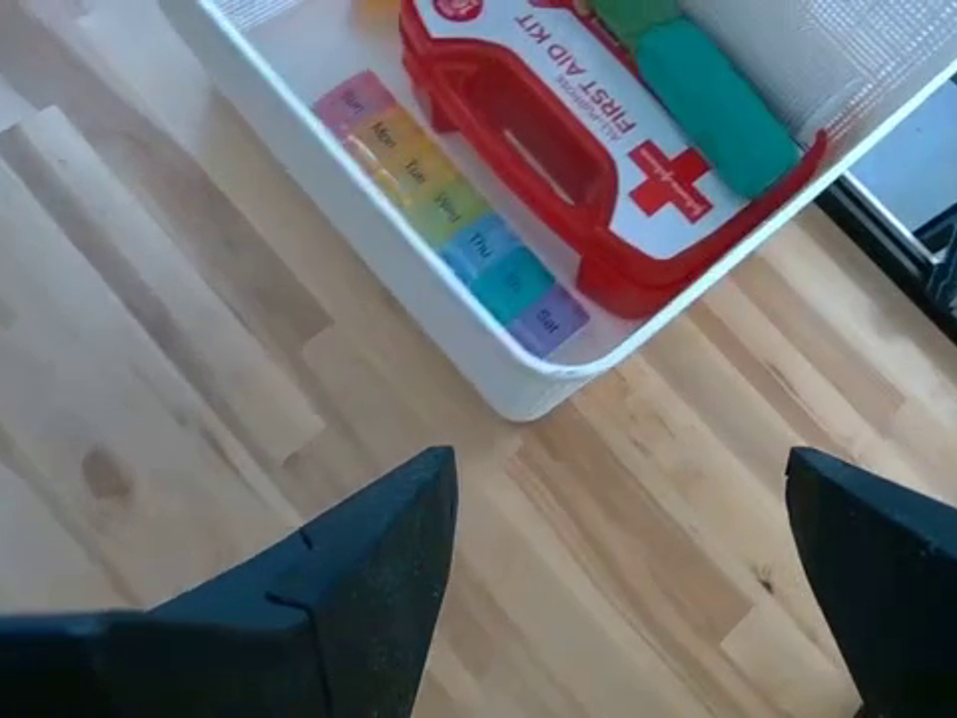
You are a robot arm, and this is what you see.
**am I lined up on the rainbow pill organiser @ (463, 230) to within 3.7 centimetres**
No

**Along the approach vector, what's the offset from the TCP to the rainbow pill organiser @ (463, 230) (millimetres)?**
Still 321 millimetres.

